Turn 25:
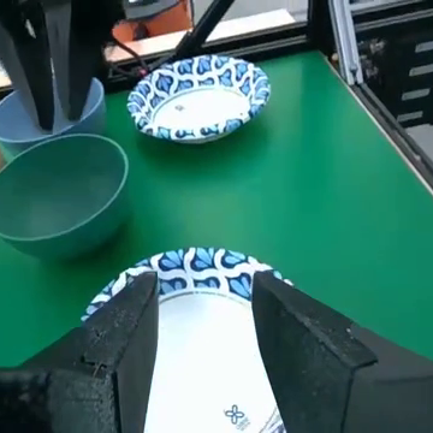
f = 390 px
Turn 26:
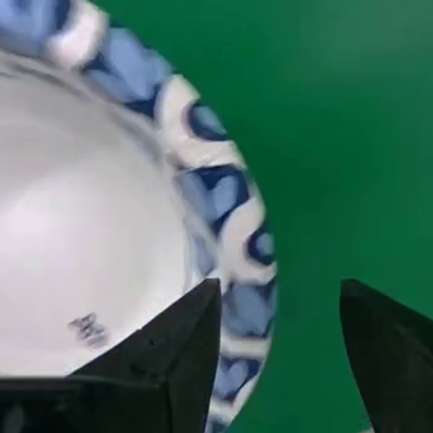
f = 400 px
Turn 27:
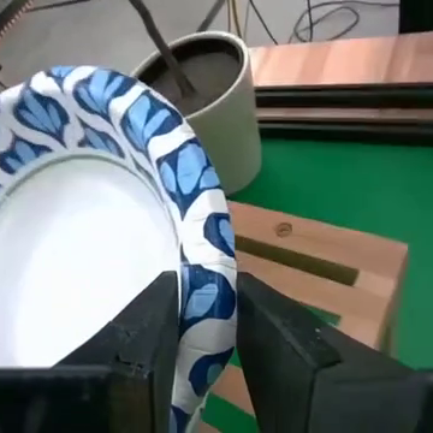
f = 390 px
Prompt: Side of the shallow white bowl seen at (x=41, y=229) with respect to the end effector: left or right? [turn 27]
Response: I'd say left.

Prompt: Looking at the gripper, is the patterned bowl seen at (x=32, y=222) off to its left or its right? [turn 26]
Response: Going by the photo, left.

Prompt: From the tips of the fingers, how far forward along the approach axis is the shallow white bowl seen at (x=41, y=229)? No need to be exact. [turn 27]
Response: 79 mm or so.

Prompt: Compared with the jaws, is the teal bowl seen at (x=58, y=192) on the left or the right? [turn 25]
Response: Left, I think.

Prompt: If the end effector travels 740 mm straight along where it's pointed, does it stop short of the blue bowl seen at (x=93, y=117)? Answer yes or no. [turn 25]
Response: no

